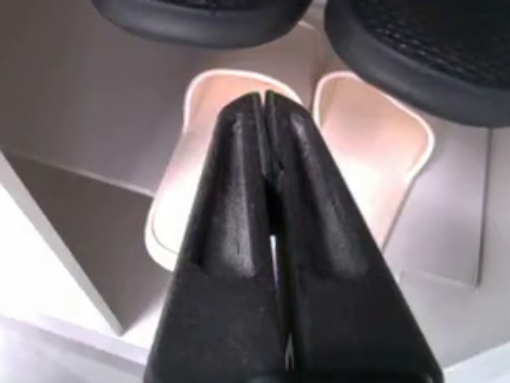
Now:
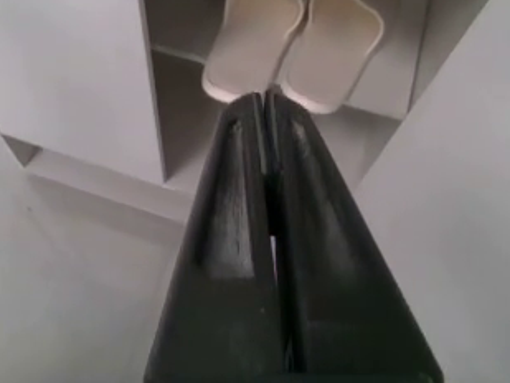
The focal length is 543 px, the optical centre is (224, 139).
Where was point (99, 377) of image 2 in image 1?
out of view
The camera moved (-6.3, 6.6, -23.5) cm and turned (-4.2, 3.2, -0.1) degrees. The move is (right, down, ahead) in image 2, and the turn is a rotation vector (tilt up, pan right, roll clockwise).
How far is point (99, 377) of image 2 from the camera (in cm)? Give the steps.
Same point in image 1: out of view, so can't triangulate
Estimated depth ≈ 90.8 cm
